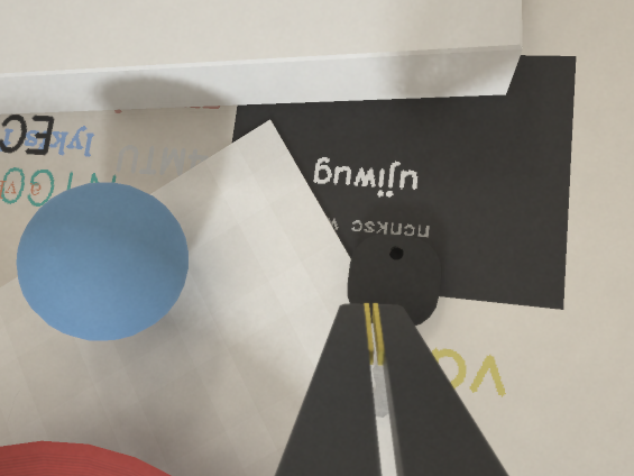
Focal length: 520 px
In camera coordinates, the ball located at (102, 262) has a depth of 12.2 centimeters.
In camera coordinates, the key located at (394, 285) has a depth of 14.3 centimeters.
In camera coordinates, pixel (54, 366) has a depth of 16.4 centimeters.
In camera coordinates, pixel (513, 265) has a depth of 14.2 centimeters.
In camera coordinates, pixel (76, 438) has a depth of 15.9 centimeters.
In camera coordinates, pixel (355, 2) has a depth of 13.3 centimeters.
